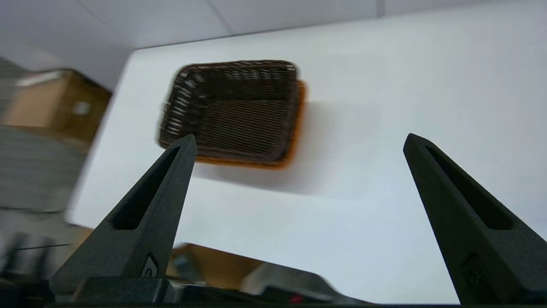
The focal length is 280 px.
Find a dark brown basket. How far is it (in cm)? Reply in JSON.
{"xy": [232, 104], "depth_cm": 71.8}
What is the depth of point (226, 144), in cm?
67.7
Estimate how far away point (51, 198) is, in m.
1.988
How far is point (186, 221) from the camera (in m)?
0.673
